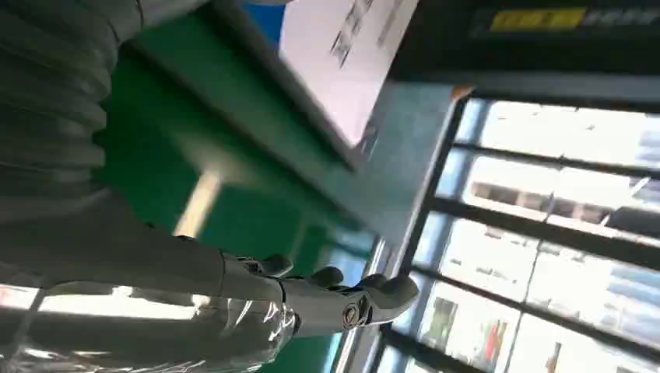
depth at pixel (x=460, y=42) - 47.3 cm
